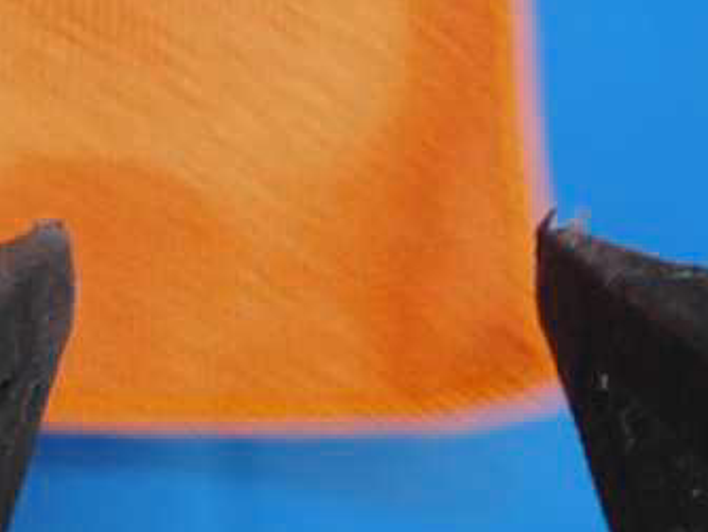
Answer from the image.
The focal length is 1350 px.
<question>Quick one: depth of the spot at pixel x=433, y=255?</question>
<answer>0.223 m</answer>
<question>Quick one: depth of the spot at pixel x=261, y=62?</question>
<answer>0.214 m</answer>
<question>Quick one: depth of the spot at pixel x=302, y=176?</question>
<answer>0.215 m</answer>
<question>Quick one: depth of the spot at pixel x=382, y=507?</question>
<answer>0.223 m</answer>
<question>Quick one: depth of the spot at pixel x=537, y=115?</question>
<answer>0.239 m</answer>
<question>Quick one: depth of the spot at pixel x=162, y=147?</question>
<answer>0.209 m</answer>
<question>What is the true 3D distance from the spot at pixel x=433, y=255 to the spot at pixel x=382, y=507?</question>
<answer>0.042 m</answer>
